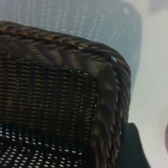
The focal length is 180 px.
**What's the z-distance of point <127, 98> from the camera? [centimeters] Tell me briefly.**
It's about 15 cm away.

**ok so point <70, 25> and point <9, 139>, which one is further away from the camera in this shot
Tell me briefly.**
Point <9, 139> sits farther back.

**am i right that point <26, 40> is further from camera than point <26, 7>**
No.

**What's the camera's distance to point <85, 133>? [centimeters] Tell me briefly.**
Point <85, 133> sits about 22 cm away.

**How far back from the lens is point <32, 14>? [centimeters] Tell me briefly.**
Looks like 22 cm.

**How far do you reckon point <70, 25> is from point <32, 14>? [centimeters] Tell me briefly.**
They're about 5 cm apart.

